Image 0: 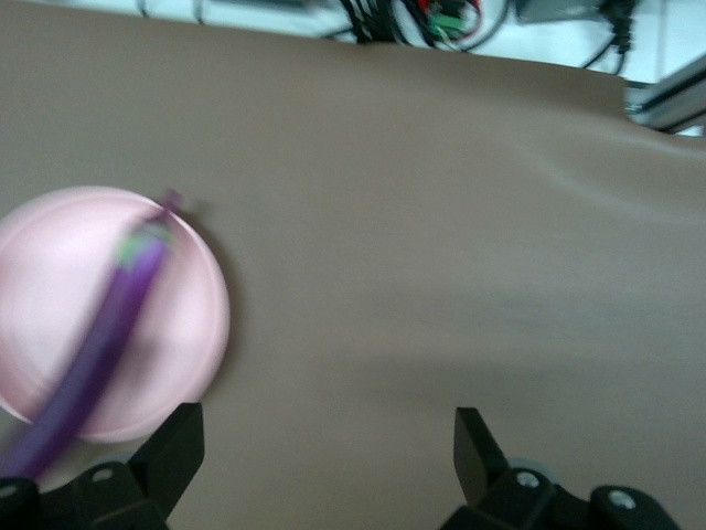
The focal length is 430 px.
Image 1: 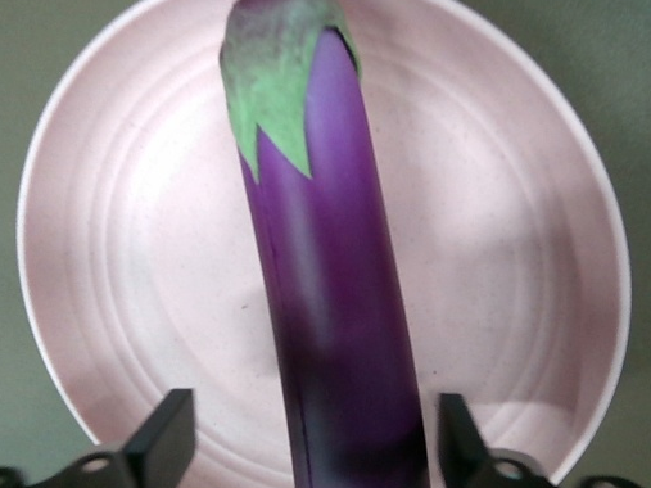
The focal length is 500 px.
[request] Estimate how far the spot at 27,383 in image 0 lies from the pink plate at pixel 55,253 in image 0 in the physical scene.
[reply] Approx. 10.7 cm.
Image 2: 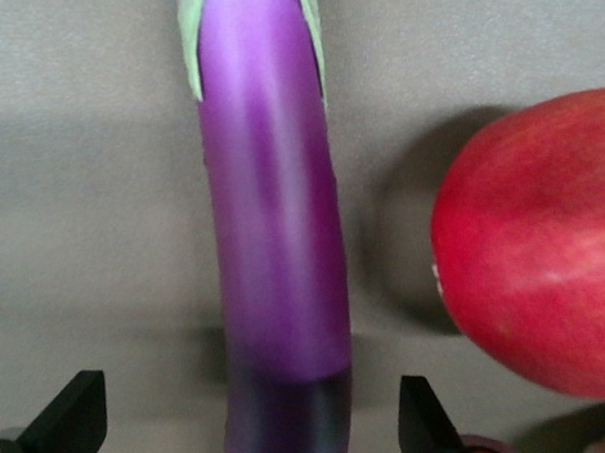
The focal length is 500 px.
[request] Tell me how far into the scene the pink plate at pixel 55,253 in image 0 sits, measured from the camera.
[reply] Approx. 35.3 cm.
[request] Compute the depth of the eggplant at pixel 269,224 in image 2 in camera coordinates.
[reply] Approx. 12.9 cm.
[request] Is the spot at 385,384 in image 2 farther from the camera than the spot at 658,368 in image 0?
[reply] No.
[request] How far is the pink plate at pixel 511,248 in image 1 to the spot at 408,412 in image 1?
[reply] Approx. 5.9 cm.
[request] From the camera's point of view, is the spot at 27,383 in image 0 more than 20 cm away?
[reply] Yes.
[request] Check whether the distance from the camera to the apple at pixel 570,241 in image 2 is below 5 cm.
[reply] No.
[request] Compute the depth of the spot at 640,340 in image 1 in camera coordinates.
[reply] Approx. 15.5 cm.
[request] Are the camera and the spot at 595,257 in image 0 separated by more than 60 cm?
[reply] No.
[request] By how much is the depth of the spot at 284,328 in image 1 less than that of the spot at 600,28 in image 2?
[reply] 2.4 cm.
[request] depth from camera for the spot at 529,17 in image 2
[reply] Approx. 15.3 cm.
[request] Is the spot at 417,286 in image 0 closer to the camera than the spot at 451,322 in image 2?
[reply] No.
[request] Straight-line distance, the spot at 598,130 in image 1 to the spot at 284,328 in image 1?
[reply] Approx. 10.9 cm.
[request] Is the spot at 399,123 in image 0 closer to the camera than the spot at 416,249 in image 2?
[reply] No.
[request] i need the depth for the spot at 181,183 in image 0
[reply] Approx. 37.1 cm.
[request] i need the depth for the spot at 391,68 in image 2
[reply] Approx. 15.4 cm.
